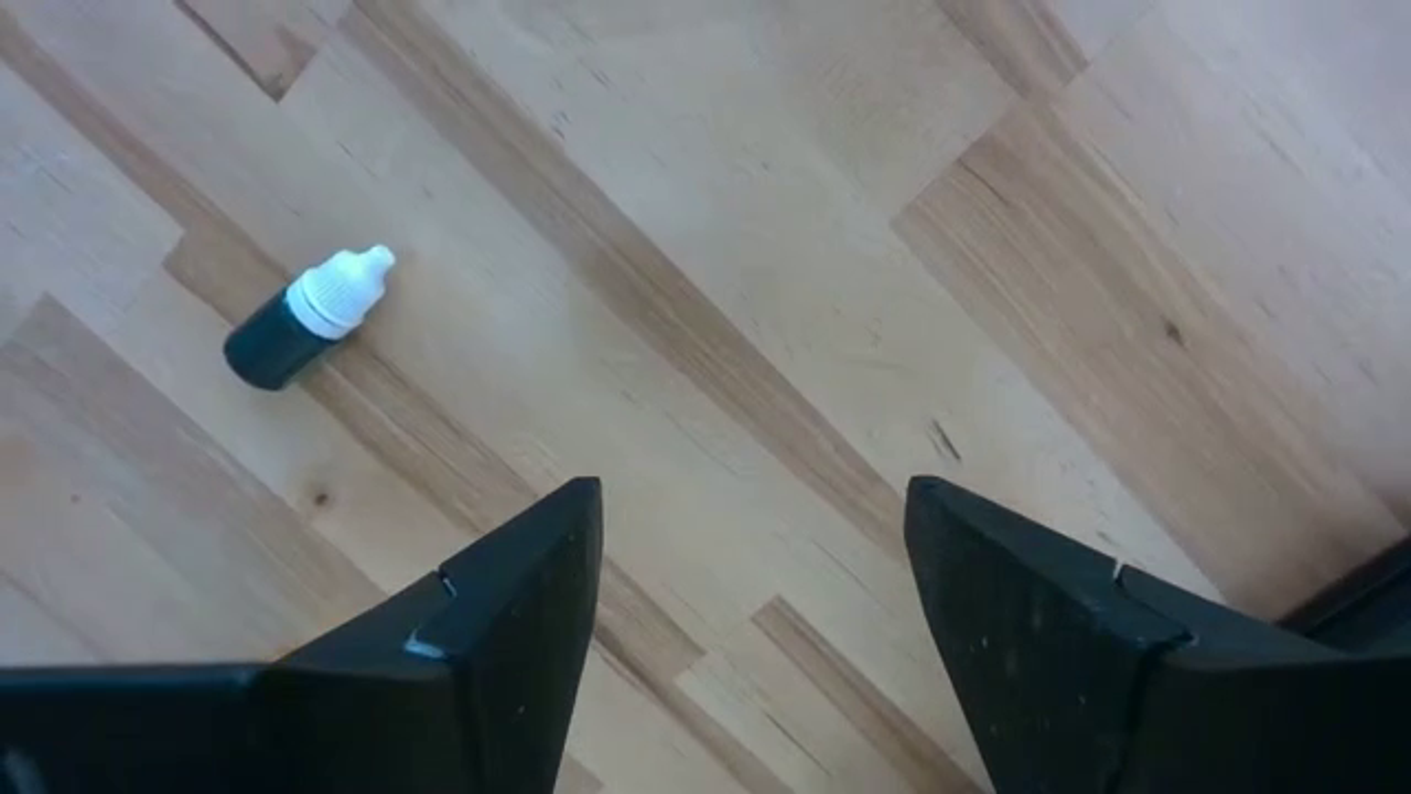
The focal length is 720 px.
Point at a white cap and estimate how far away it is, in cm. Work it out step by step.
Position in the image: (331, 296)
Edge pixels: (304, 326), (382, 248)
Size in pixels = sqrt((382 - 304)^2 + (326 - 248)^2) = 110 px
True size: about 2.7 cm
Distance = focal length * true size / size in pixels = 720 * 2.7 / 110 = 17.7 cm
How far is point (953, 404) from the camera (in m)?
0.180
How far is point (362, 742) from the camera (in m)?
0.044
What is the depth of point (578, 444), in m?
0.187
